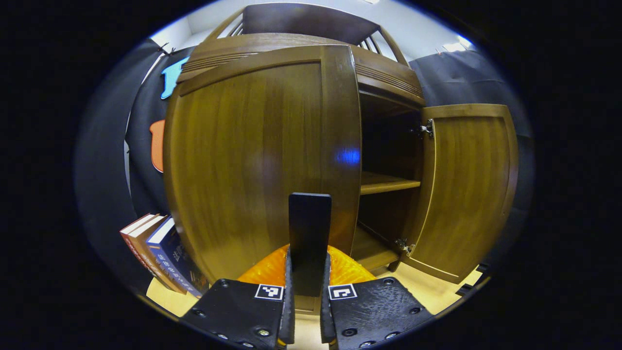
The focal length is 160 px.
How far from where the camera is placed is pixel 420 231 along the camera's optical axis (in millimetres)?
312

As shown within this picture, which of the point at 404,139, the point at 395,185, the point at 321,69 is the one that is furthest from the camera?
the point at 404,139

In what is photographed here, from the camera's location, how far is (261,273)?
9.0 centimetres

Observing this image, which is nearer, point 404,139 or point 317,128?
point 317,128

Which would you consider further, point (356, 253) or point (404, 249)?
point (356, 253)

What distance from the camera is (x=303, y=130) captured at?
166 mm

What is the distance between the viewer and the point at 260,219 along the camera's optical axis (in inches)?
7.32

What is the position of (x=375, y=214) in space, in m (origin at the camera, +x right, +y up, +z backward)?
(0.245, -0.157, -0.527)

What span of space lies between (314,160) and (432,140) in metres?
0.31

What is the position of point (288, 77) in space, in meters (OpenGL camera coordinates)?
(-0.027, 0.144, -0.158)

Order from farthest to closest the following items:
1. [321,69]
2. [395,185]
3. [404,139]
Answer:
1. [404,139]
2. [395,185]
3. [321,69]

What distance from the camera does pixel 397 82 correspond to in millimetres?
244

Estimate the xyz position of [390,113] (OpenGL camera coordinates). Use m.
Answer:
(0.237, 0.208, -0.374)

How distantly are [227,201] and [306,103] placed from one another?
6.69 inches

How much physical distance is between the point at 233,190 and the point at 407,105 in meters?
0.40

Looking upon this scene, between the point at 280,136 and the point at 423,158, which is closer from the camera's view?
the point at 280,136

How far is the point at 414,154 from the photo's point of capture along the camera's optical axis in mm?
337

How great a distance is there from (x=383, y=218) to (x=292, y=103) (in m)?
0.49

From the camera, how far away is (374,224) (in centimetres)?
52.1

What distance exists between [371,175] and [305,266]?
1.262 ft

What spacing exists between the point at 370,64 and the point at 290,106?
9.19 inches

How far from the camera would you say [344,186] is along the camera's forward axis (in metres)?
0.17

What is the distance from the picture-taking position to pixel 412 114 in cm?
31.8
